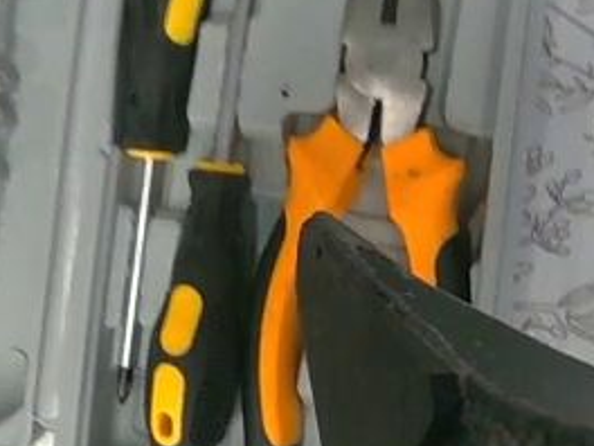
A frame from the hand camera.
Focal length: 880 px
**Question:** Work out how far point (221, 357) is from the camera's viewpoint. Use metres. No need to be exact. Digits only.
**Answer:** 0.24

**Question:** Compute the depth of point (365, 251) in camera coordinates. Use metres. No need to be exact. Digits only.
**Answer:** 0.13

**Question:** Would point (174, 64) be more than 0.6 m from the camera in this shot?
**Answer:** no

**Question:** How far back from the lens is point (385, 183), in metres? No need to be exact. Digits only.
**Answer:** 0.25

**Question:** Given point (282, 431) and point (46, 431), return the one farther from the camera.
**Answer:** point (46, 431)

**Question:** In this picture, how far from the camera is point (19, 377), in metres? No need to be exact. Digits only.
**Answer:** 0.29

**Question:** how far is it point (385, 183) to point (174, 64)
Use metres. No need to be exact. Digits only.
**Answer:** 0.07

